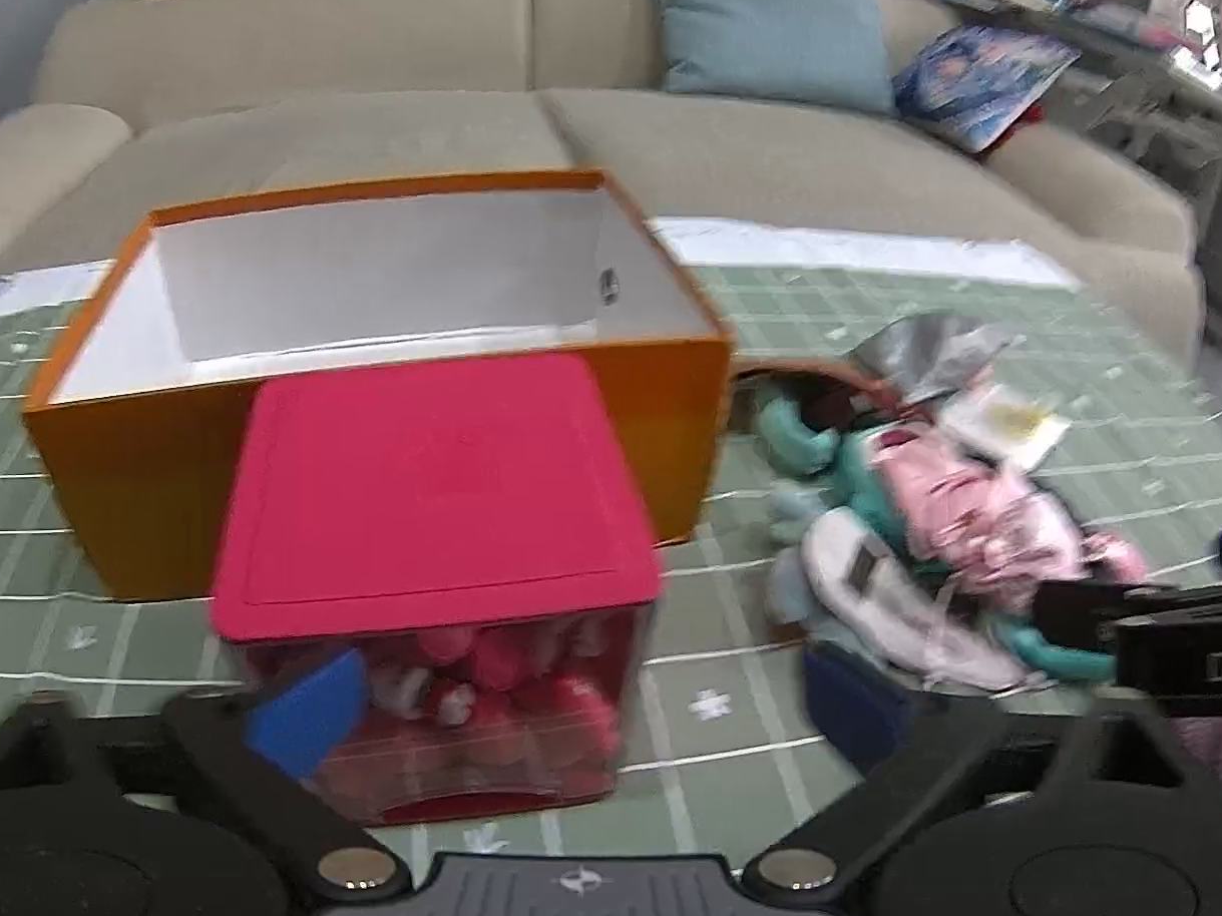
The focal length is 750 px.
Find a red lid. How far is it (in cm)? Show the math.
Position in the image: (452, 492)
Opposite edges: (229, 512), (631, 477)
Size in the image = √((631 - 229)² + (512 - 477)²) = 404 px
True size ≈ 11.7 cm
Distance = focal length · true size / size in the image = 750 · 11.7 / 404 = 21.7 cm
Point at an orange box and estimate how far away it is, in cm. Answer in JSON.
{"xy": [235, 293], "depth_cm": 42.0}
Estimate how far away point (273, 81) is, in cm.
106.6
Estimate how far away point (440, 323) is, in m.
0.468
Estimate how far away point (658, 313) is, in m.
0.374
